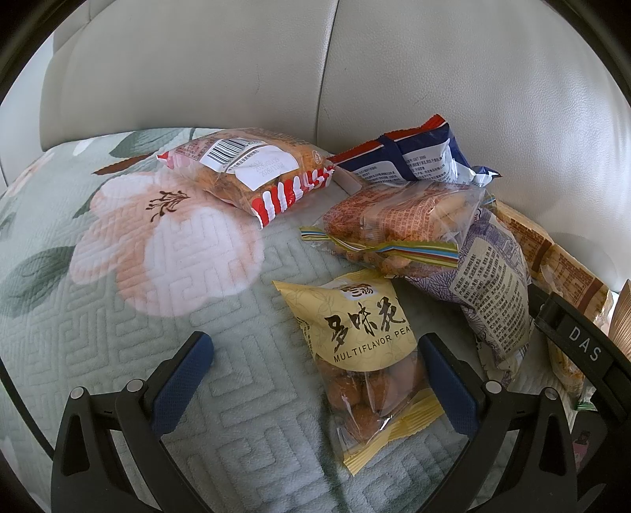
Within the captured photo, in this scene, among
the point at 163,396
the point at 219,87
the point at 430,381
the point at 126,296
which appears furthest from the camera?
the point at 219,87

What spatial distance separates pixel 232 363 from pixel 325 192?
0.15 m

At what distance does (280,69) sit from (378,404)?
257 mm

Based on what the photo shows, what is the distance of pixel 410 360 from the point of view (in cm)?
9.8

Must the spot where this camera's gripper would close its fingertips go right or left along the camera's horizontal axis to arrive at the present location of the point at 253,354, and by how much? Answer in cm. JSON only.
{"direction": "left", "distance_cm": 3.1}

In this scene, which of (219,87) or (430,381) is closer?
(430,381)

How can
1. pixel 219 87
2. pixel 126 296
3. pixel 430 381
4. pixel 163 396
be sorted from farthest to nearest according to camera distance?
pixel 219 87, pixel 126 296, pixel 430 381, pixel 163 396

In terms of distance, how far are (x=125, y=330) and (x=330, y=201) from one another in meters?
0.17

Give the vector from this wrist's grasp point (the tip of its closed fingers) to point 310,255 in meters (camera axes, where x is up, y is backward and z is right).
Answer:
(0.042, -0.025, -0.003)

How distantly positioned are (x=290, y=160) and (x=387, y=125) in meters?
0.10

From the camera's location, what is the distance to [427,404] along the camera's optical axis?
94 millimetres

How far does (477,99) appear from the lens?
13.5cm

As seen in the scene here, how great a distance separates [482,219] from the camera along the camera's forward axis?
111 millimetres

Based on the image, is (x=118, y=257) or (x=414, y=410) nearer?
(x=414, y=410)

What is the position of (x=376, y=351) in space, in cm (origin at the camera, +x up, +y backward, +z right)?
(-3.6, -9.9, 2.6)

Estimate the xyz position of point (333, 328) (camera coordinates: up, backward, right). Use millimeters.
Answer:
(-27, -106, 8)

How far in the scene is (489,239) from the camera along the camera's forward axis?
0.339 feet

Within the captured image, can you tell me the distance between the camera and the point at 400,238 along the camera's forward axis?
110 millimetres

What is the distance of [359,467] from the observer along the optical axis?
0.266 ft

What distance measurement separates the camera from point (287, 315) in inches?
5.12

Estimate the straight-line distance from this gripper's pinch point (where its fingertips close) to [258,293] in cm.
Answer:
3.8

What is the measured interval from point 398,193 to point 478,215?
49 millimetres

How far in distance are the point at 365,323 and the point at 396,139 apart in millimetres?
106

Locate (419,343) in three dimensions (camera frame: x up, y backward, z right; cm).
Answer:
(-3.6, -10.4, 4.9)

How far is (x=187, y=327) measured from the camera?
4.54 inches

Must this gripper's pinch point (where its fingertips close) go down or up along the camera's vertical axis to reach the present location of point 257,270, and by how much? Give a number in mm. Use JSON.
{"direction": "up", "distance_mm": 33}

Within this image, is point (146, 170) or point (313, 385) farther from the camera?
point (146, 170)
